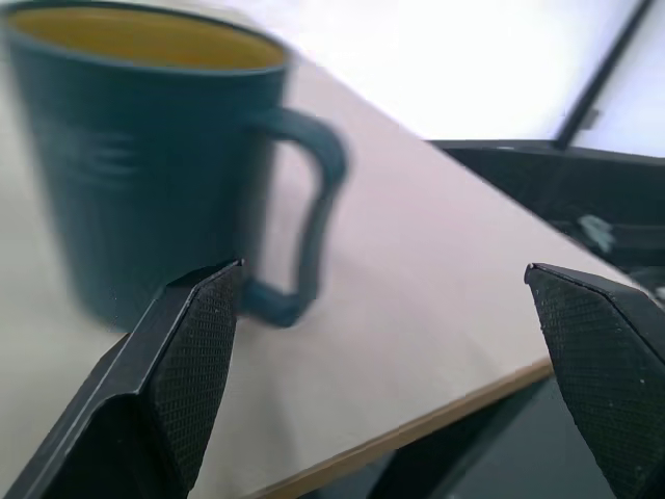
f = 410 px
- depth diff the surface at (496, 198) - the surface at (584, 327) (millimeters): 257
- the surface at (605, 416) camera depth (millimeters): 71
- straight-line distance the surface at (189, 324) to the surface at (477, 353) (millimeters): 151
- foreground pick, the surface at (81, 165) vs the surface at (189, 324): surface at (189, 324)
